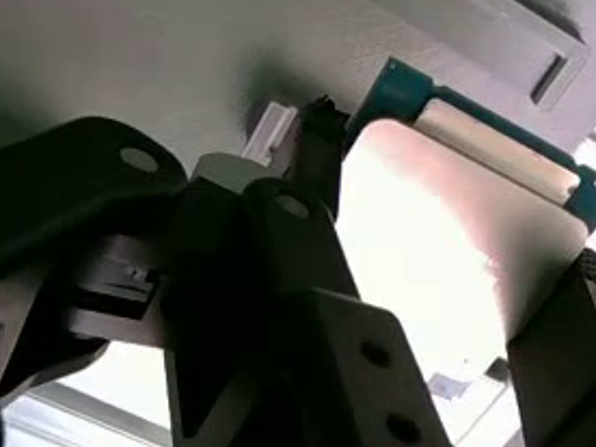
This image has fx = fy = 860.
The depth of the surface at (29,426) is 28 centimeters.
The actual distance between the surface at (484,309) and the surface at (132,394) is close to 16 centimeters.
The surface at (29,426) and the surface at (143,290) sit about 20 centimeters from each other.
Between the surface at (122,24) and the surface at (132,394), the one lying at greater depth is the surface at (132,394).
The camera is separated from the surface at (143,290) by 11 centimeters.
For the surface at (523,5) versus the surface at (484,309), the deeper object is the surface at (523,5).
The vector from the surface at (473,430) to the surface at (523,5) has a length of 14 centimeters.
